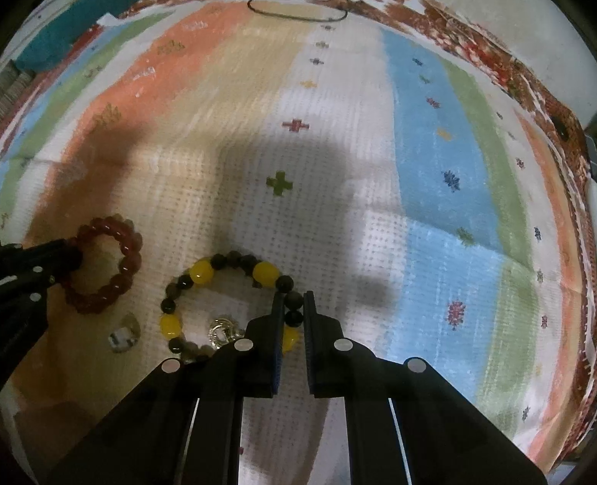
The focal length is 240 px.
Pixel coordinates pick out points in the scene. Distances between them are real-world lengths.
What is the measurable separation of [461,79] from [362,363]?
46.0 centimetres

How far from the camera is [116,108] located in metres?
0.152

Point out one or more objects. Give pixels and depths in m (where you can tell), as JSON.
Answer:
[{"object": "thin dark cord", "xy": [298, 10]}, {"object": "striped cloth", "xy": [431, 185], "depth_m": 0.166}, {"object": "small gold ring", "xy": [221, 331]}, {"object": "yellow-and-black bracelet", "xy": [200, 273]}]

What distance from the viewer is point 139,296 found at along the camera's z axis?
0.119 metres

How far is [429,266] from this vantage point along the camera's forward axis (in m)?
0.142

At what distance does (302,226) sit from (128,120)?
186 mm

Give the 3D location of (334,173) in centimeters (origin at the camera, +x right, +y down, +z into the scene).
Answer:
(2.4, -4.7, 15.3)

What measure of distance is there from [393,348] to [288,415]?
75mm

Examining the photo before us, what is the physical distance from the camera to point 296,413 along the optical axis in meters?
0.110

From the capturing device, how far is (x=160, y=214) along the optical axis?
5.26 inches

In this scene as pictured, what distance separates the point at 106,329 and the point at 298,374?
5.03 inches

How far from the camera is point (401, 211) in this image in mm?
150

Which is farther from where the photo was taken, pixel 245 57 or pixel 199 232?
pixel 245 57

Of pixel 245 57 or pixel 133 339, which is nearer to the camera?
pixel 133 339

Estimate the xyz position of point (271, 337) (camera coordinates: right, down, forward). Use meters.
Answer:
(-0.010, 0.034, 0.080)

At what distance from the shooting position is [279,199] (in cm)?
14.4

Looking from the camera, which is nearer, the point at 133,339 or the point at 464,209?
the point at 133,339

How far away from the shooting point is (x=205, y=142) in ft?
0.492
